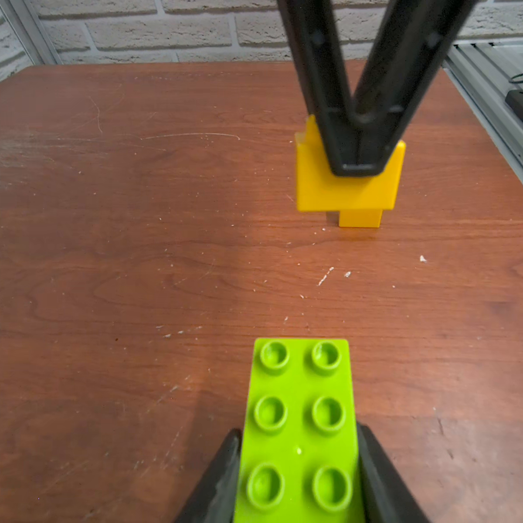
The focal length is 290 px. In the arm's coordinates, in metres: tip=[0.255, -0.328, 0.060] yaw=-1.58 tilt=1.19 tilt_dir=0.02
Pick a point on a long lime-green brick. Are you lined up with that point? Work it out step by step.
Long lime-green brick: pixel (298, 421)
Where the gripper would land if lowered straight down: (302, 435)
Offset right in the picture ≈ 0.000 m
Offset up in the picture ≈ 0.001 m
Picture right, in the arm's axes = (cos(yaw), sin(yaw)) = (cos(-1.58), sin(-1.58)) = (-0.009, -1.000)
Picture up, in the arm's axes = (-sin(yaw), cos(yaw)) = (1.000, -0.009)
Move = offset right · picture right + offset up · picture up = 0.000 · (-0.009, -1.000) + 0.001 · (1.000, -0.009) = (0.001, 0.000) m
New position = tip + move = (0.255, -0.328) + (0.001, 0.000) = (0.256, -0.328) m
Length of the move = √(0.001² + 0.000²) = 0.001 m
Lined up (within 0.02 m)? 0.001 < 0.02, so yes
